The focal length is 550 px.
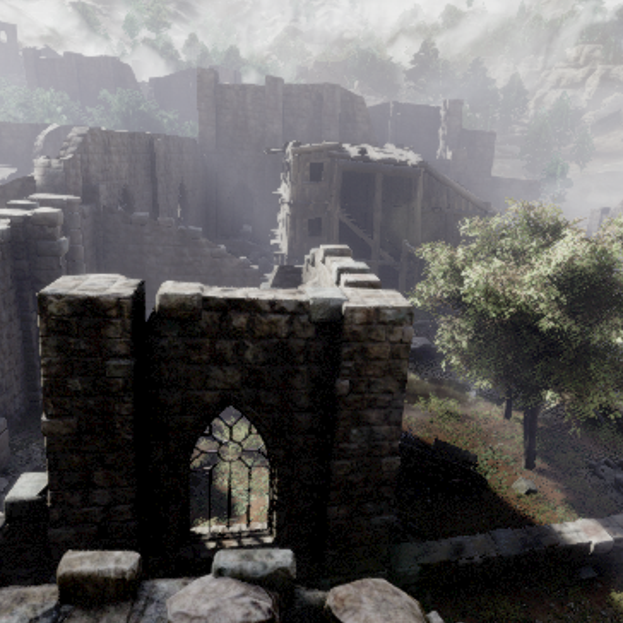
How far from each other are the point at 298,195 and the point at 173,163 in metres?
12.4

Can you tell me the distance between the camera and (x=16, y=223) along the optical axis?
60.5 ft

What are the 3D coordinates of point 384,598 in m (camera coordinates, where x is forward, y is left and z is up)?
(4.04, -0.56, -2.12)

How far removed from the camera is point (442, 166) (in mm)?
42053

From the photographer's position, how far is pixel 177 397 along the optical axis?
10091 mm

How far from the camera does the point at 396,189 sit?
3123cm

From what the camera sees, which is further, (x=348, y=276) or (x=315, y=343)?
(x=348, y=276)

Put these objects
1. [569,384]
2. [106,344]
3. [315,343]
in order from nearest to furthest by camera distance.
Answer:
[106,344], [315,343], [569,384]

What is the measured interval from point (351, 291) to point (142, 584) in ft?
23.6

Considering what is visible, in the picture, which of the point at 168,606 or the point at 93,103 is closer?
the point at 168,606

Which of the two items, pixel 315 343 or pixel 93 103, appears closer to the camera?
pixel 315 343

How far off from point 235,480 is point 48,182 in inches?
641

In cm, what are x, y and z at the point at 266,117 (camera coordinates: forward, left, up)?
(4235, 313, 1467)

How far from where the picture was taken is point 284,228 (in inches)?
1246

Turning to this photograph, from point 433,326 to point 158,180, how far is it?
60.8 ft

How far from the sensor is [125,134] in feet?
101

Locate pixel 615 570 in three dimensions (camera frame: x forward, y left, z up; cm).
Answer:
(1255, -753, -645)

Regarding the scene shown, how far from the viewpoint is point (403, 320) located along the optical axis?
9824mm

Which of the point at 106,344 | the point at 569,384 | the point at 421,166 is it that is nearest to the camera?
the point at 106,344

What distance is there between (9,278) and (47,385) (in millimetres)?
10281

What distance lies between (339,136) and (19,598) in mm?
41644

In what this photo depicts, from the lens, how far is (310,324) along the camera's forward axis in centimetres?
1000

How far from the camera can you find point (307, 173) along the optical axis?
1126 inches
